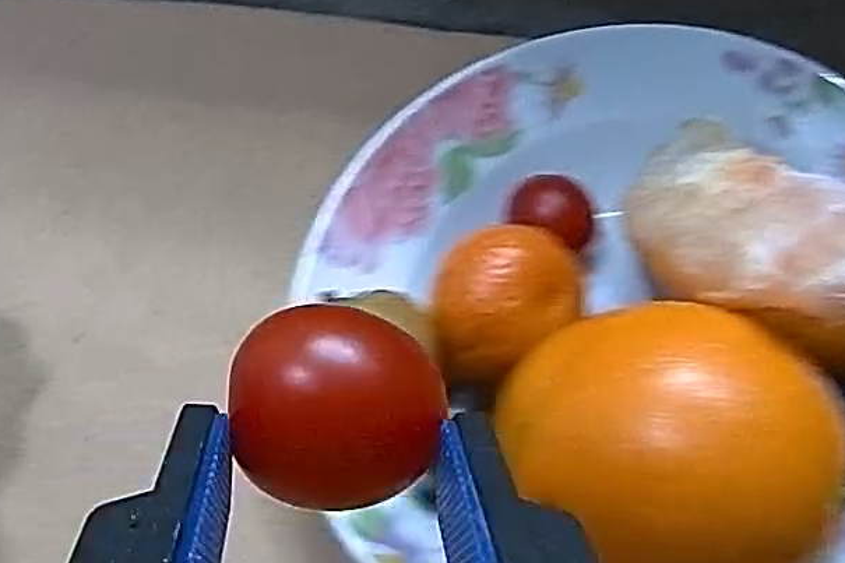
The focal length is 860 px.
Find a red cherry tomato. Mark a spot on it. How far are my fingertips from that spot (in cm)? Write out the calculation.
Where the fingertips would meet: pixel (330, 455), depth ≈ 12.9 cm
Red cherry tomato: pixel (335, 397), depth ≈ 11.6 cm
Forward = object depth - fingertip depth = 11.6 - 12.9 = -1.3 cm
Right of the fingertips ≈ 0.1 cm
Down from the fingertips ≈ -1.2 cm
Distance = sqrt(forward^2 + right^2 + down^2) = sqrt((-1.3)^2 + 0.1^2 + (-1.2)^2) = 1.8 cm
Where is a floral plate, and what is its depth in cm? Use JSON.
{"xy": [584, 101], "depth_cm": 23.4}
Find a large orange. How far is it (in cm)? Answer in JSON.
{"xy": [678, 429], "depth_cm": 13.7}
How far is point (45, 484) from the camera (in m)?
0.223
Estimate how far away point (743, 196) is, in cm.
16.5
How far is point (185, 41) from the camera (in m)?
0.316
